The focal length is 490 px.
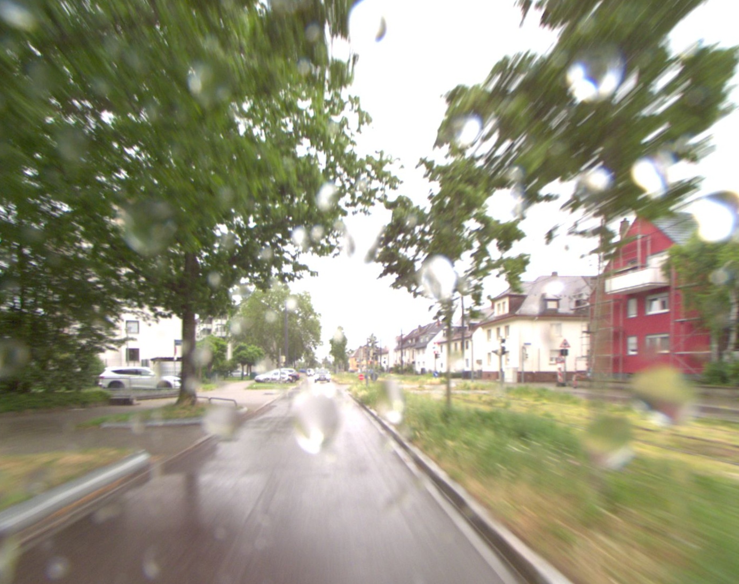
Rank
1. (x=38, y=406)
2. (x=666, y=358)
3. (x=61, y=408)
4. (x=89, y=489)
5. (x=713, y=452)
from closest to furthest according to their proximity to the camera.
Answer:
1. (x=89, y=489)
2. (x=713, y=452)
3. (x=38, y=406)
4. (x=61, y=408)
5. (x=666, y=358)

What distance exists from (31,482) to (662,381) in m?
34.2

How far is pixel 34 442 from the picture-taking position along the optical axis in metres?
9.56

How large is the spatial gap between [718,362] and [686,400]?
3.31 m

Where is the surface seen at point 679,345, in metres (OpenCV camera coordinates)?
(19.53, 3.60, 32.63)

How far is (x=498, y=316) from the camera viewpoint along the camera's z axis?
183 feet

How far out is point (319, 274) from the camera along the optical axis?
1972cm

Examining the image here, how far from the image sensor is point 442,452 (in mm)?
8219

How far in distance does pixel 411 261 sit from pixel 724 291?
65.1 feet

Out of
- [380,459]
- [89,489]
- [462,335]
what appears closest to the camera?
[89,489]

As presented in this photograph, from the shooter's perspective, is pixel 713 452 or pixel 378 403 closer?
pixel 713 452

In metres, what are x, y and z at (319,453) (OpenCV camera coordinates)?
(-1.05, 3.21, 9.29)

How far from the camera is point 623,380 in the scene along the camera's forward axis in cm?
3663

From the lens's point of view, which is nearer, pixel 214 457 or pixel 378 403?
pixel 214 457

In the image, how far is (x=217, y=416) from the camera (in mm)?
14195

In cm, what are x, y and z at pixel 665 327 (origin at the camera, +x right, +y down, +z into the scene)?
(1921, 256, 3382)

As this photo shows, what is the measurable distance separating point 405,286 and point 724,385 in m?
22.9

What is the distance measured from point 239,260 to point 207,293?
6.79ft

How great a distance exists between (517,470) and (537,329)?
47.0 m

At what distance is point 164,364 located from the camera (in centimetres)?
4360

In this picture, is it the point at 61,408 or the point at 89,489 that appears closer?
the point at 89,489

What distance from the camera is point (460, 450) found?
840 centimetres

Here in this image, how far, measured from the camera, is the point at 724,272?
82.9 feet
